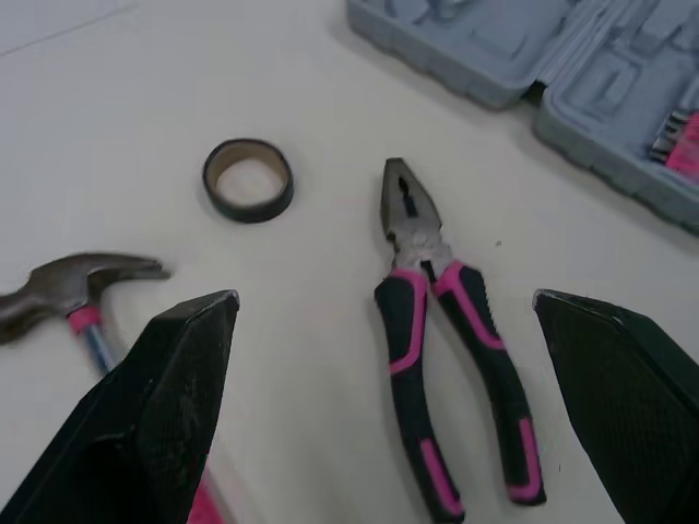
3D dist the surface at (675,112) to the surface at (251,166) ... 22 cm
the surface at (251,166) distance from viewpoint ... 22 cm
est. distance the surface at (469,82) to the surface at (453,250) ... 10 cm
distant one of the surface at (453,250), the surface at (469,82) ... The surface at (469,82)
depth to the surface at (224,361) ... 9 cm
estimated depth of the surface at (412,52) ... 25 cm
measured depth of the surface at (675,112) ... 22 cm
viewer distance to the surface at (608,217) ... 22 cm
